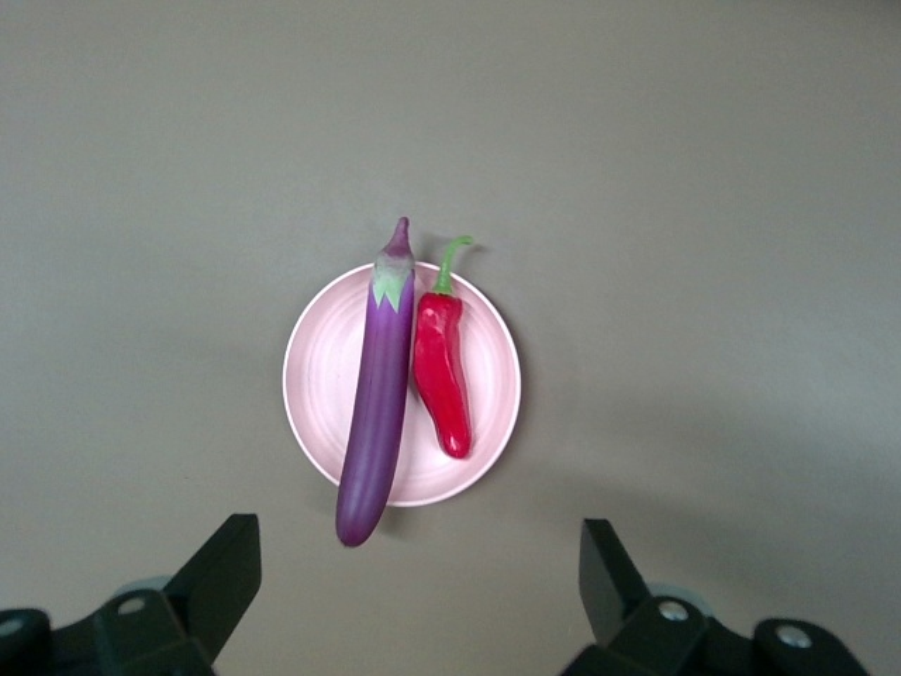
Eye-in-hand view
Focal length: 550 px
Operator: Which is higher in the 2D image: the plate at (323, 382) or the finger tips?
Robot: the plate at (323, 382)
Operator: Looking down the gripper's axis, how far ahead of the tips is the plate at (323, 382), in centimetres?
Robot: 30.5
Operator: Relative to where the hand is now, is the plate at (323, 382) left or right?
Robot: left
